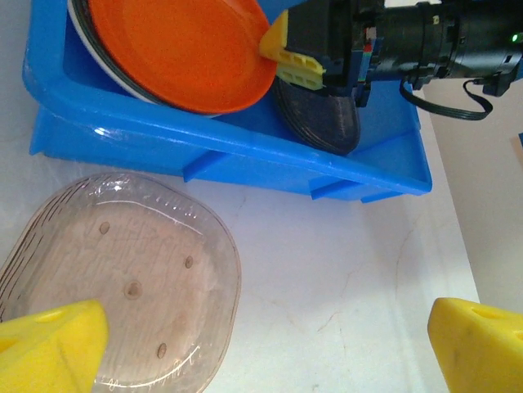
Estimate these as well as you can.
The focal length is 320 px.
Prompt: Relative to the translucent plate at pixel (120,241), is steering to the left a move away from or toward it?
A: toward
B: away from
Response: A

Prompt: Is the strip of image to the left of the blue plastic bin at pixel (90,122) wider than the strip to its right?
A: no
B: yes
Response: A

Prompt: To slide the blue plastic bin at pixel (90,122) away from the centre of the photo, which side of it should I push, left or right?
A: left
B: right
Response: B

